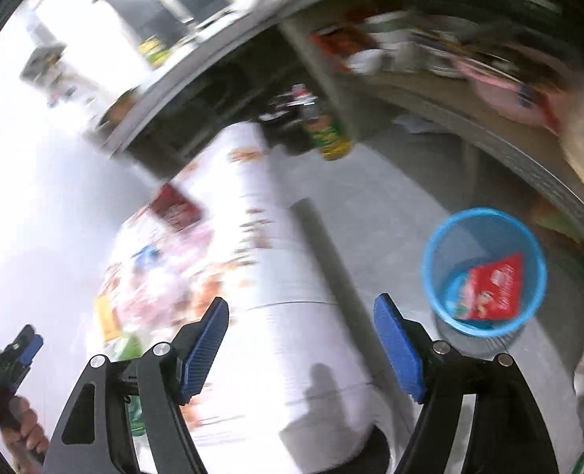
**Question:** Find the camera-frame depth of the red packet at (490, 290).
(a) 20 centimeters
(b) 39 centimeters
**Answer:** b

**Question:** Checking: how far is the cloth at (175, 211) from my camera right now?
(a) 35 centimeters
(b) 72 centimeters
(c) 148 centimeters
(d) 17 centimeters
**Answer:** a

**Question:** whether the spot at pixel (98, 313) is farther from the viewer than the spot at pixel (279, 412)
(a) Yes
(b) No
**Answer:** a

